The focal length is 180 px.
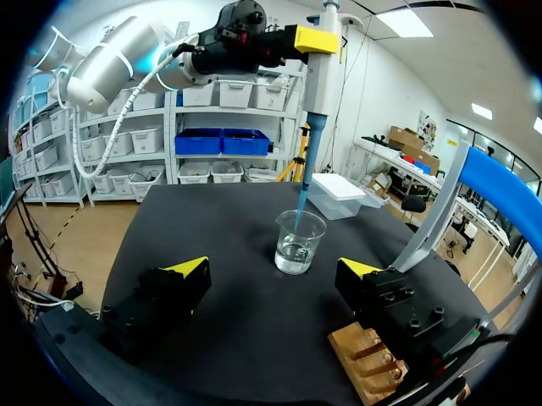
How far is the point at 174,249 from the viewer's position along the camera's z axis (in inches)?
10.25

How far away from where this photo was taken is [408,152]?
2387 millimetres

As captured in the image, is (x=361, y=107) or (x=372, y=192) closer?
(x=372, y=192)

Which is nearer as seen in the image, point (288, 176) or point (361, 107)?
point (288, 176)

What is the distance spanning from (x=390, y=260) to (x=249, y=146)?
1421 millimetres

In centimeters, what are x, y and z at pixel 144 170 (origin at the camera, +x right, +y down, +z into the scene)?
(-137.7, -28.7, 150.5)

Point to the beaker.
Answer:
(298, 240)

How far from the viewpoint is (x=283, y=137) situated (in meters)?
2.040

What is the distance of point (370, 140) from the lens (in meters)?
1.960

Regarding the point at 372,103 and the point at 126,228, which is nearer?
the point at 126,228

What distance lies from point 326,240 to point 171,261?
28.4 cm

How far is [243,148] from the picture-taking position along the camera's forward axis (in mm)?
1505

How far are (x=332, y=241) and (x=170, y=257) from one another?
298 mm

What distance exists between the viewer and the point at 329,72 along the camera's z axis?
0.436 ft

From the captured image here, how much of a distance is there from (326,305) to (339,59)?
0.977ft

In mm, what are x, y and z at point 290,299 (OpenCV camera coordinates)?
(21, 139, 216)

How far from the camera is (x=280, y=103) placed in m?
1.430

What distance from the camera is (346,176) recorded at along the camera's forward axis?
8.466ft
